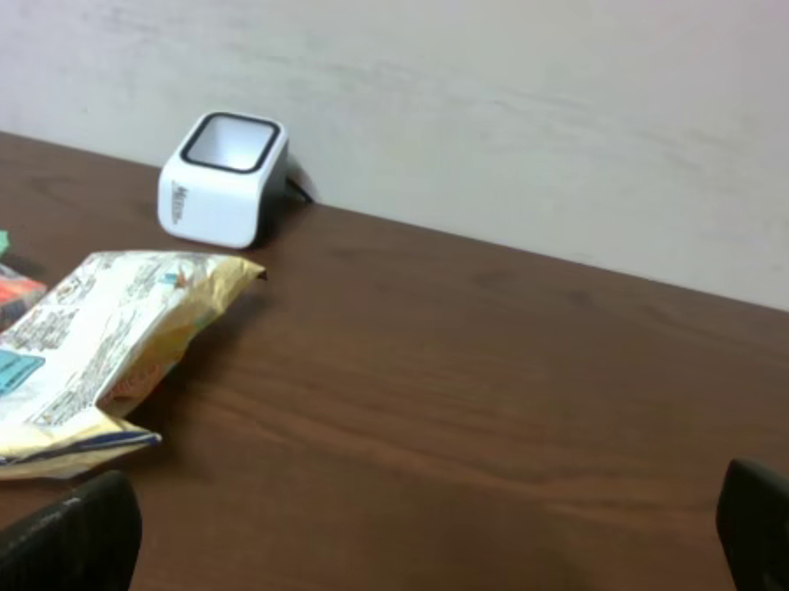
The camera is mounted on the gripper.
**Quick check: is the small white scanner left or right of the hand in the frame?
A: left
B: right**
A

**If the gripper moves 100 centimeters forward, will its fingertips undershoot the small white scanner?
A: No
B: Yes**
A

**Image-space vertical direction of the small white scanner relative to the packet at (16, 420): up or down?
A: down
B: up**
B

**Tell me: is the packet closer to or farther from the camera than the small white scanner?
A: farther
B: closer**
B

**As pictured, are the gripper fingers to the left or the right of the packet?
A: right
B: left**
A

